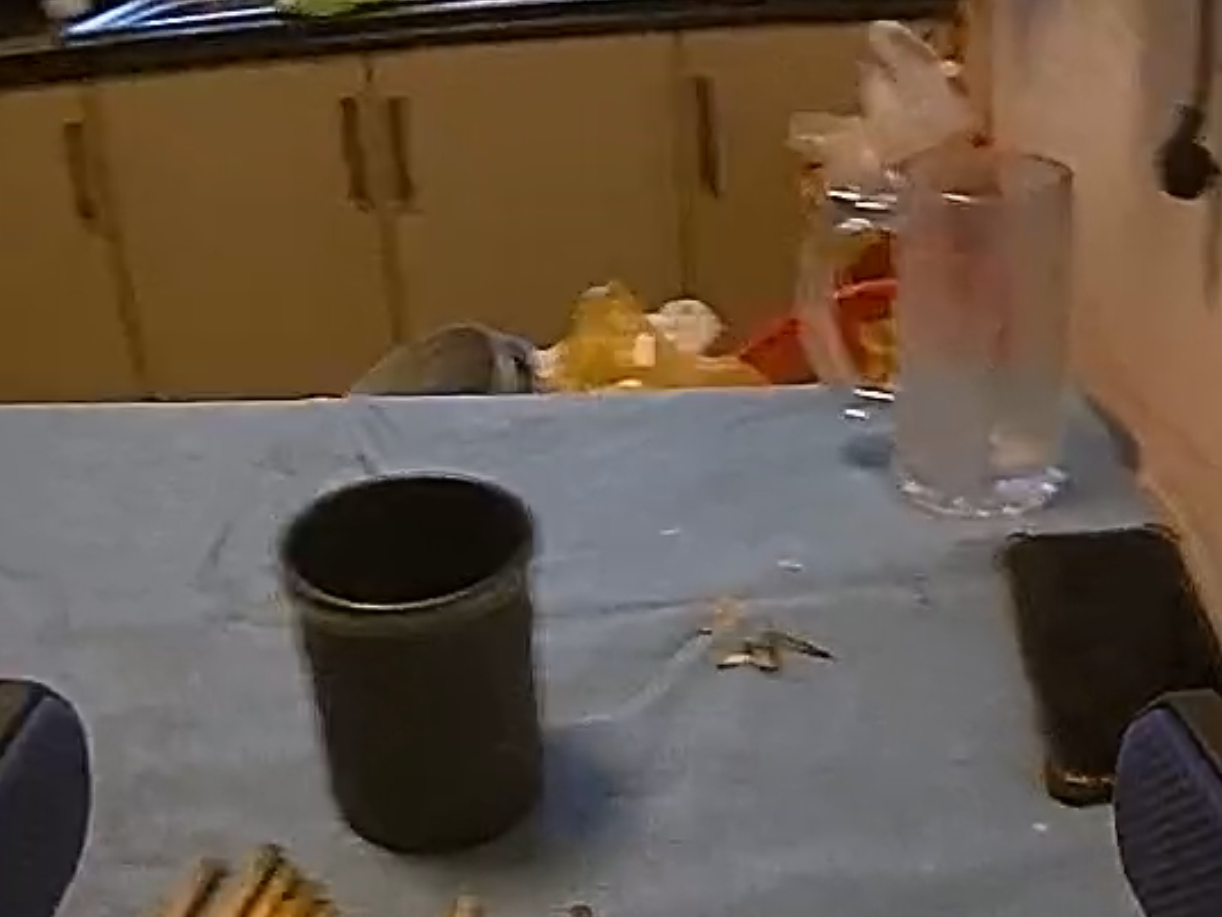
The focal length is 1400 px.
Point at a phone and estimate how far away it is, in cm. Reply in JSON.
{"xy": [1107, 656], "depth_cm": 48.5}
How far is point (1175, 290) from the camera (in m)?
0.882
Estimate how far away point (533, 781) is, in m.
0.443
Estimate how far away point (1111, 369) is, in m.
1.033
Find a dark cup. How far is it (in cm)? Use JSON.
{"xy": [417, 663], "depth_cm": 40.0}
